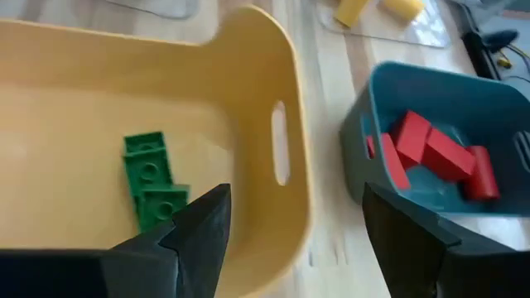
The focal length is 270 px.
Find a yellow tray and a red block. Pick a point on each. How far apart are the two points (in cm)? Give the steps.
Yellow tray: pixel (96, 87), depth ≈ 24.4 cm
Red block: pixel (448, 160), depth ≈ 29.4 cm
Offset across the image ≈ 36.1 cm
Depth offset = 29.4 − 24.4 = 5.0 cm
Straight-line distance = √(offset across the image² + depth offset²) = √(36.1² + 5.0²) = 36.4 cm
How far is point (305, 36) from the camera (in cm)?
36.0
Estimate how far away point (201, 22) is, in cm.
32.4
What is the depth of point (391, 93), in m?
0.30
